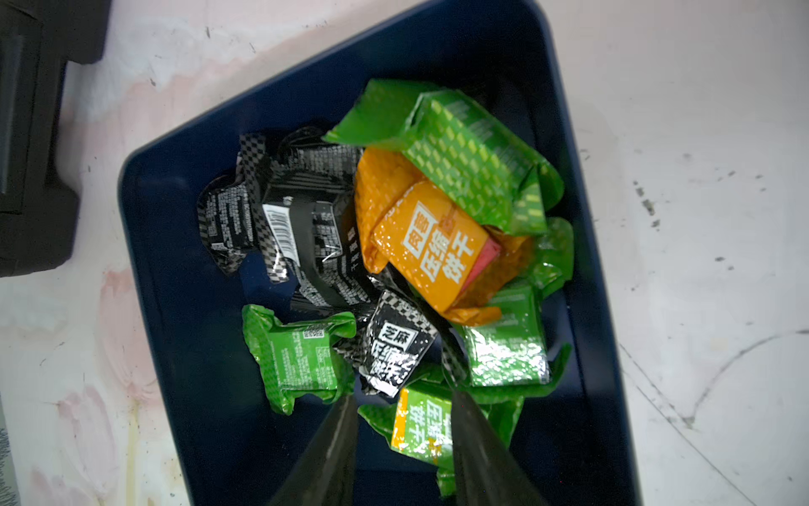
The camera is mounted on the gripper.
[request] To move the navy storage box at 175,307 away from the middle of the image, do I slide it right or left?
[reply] left
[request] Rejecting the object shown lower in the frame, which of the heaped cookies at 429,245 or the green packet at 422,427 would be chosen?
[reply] the heaped cookies
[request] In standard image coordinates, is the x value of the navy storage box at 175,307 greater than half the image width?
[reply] no
